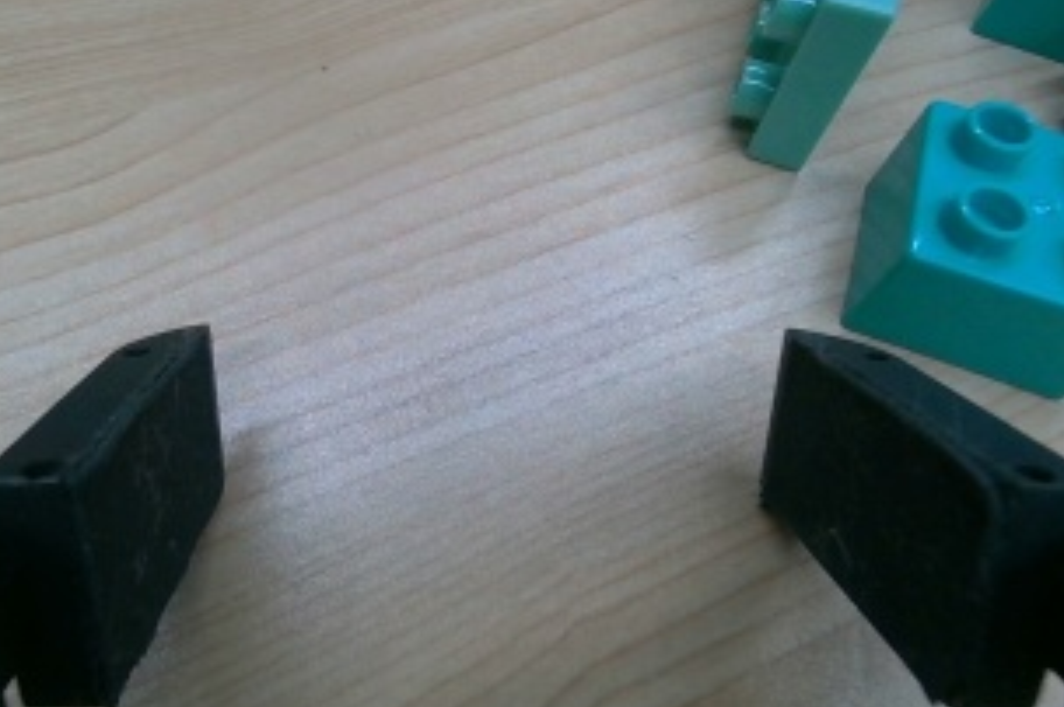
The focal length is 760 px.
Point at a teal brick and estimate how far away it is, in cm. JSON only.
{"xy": [1023, 243], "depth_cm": 10.0}
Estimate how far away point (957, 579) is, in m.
0.06
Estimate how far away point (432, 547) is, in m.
0.10
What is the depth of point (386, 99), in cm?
13.8
